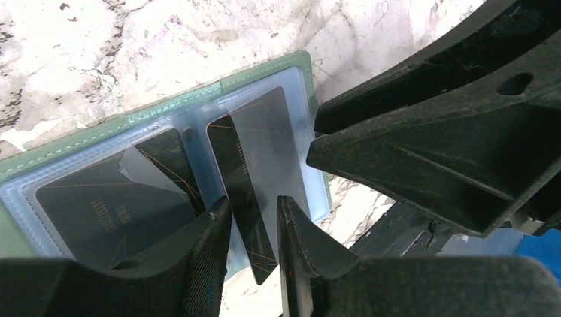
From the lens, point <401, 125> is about 5 in away.
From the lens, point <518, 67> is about 4 in away.
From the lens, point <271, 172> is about 7 in away.
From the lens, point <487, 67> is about 5 in away.
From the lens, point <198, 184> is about 6 in away.
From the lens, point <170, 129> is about 5 in away.
